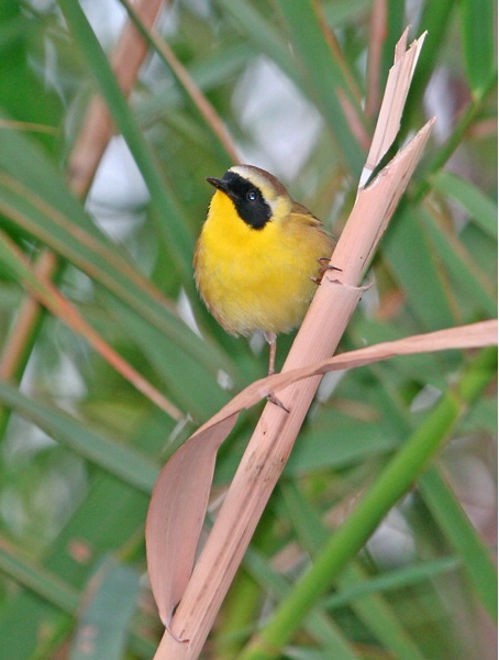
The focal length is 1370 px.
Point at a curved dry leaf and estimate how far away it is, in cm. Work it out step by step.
Pixel: (206, 442)
Opposite edges: (146, 538), (492, 320)
Size in the image = √((492 - 146)² + (538 - 320)²) = 409 px
Real size ≈ 13.5 cm
Depth = focal length × real size / size in the image = 1370 × 13.5 / 409 = 45.2 cm
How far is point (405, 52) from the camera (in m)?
0.448
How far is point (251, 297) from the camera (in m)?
0.603
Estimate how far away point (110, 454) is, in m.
0.548
